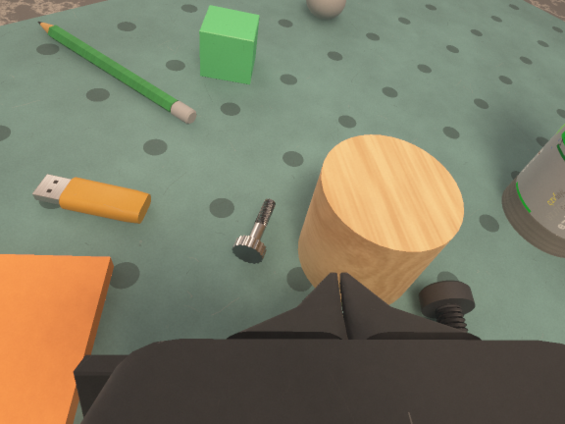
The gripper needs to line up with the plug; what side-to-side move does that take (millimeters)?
Taken left-right from the claw, the plug is located 105 mm to the left.

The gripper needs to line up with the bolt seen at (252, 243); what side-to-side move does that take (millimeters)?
Taken left-right from the claw, the bolt seen at (252, 243) is located 35 mm to the left.

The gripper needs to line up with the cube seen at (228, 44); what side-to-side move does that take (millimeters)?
Taken left-right from the claw, the cube seen at (228, 44) is located 59 mm to the left.

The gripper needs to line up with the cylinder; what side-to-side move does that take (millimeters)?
Taken left-right from the claw, the cylinder is located 15 mm to the right.

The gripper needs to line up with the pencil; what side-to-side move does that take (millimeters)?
Taken left-right from the claw, the pencil is located 120 mm to the left.

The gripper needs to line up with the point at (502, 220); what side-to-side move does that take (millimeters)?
Taken left-right from the claw, the point at (502, 220) is located 101 mm to the right.

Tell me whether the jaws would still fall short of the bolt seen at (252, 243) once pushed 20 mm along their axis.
yes

